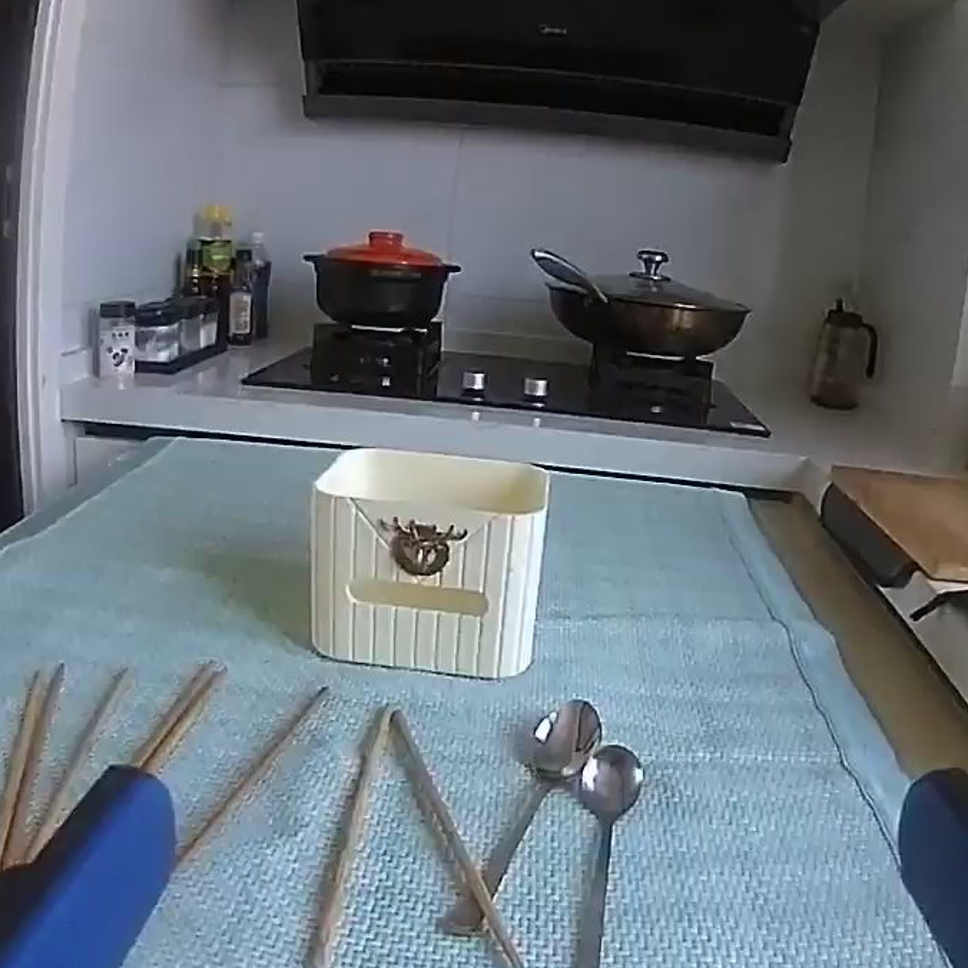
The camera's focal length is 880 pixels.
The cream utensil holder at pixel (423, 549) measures 15.7 cm across.
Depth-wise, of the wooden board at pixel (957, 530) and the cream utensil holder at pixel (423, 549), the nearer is the cream utensil holder.
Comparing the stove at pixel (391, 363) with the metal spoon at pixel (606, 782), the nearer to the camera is the metal spoon.
